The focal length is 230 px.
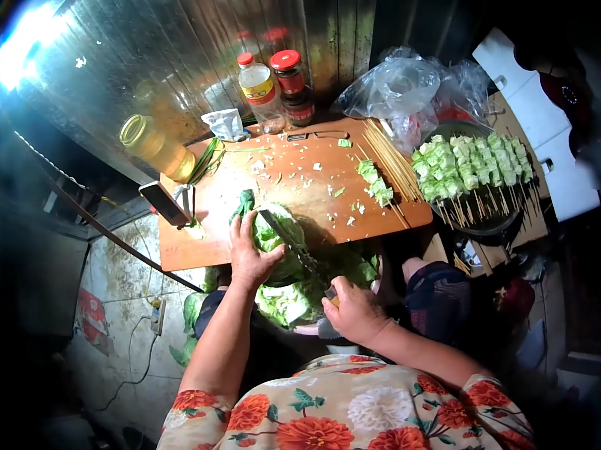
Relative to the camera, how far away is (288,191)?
23.17 inches

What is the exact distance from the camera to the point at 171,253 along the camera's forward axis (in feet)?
2.026

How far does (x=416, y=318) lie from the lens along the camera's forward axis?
354 mm

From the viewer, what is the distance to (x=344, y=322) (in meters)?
0.322

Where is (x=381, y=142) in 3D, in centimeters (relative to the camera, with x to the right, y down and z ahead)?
(21.8, -22.2, 57.1)

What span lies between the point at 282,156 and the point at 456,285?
0.516 m

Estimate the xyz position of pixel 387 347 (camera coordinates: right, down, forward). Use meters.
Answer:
(0.123, 0.181, 0.286)

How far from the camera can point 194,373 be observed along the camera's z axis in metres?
0.260

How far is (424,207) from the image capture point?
0.533 m

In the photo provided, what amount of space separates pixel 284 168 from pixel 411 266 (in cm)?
49.3

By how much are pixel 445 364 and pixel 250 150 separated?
666 millimetres

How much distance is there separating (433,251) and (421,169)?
260 mm

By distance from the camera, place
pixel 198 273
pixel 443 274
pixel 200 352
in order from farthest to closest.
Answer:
pixel 198 273 → pixel 443 274 → pixel 200 352

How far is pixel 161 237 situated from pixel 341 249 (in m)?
0.560

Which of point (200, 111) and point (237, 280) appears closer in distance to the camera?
point (237, 280)

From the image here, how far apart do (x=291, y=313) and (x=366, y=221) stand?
0.329 metres

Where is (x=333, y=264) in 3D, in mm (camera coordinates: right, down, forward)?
(96, 116, 659)

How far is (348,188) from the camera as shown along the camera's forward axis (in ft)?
1.878

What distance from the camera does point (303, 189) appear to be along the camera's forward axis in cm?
58.3

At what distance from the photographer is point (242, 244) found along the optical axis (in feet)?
1.355

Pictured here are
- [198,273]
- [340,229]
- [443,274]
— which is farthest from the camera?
[198,273]

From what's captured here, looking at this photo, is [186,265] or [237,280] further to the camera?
[186,265]

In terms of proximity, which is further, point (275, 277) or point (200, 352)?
point (275, 277)
